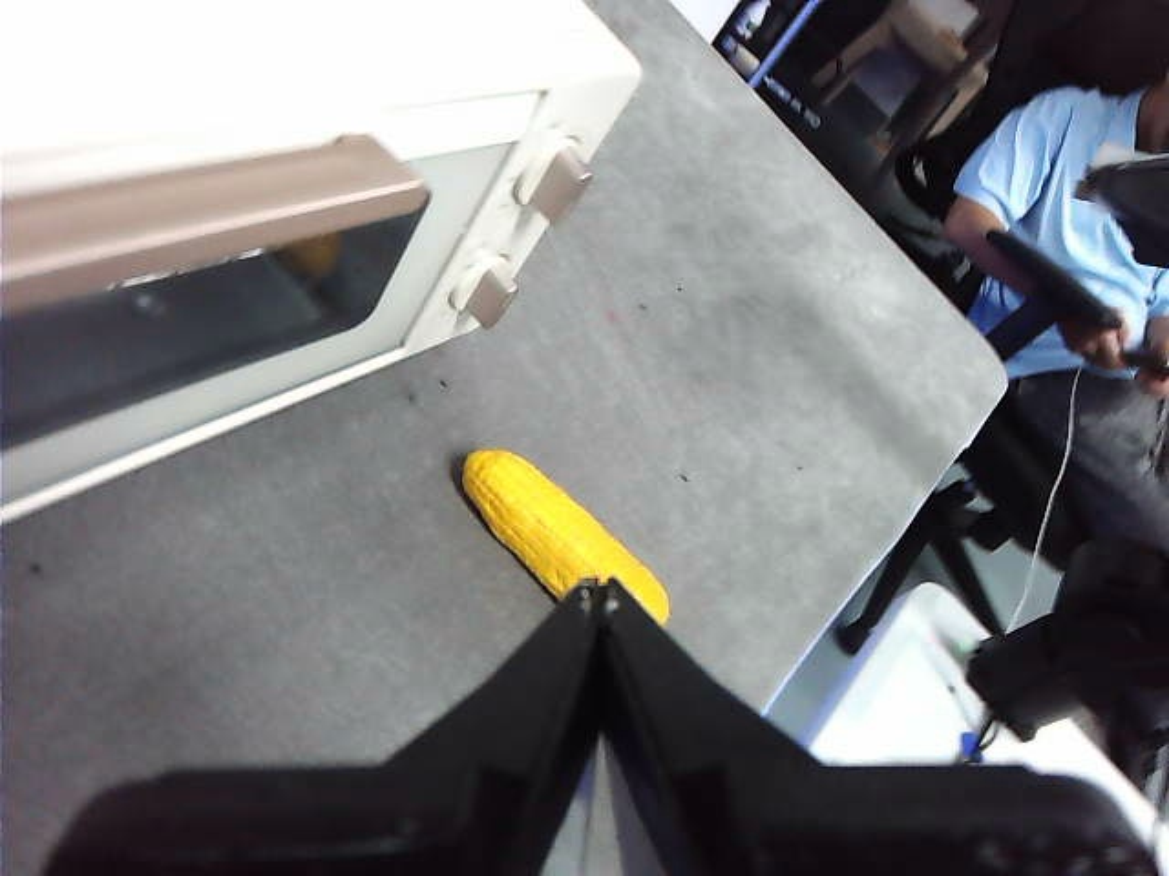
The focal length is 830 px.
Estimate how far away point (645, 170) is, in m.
0.73
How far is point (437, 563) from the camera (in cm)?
41.4
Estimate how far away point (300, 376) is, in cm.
37.9
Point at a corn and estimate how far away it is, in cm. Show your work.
Position in the image: (558, 539)
Opposite edges: (534, 574), (589, 515)
Apparent span = sqrt((589 - 534)**2 + (574 - 515)**2) = 81 px
True span ~ 4.1 cm
Depth = focal length * true span / apparent span = 830 * 4.1 / 81 = 42.0 cm
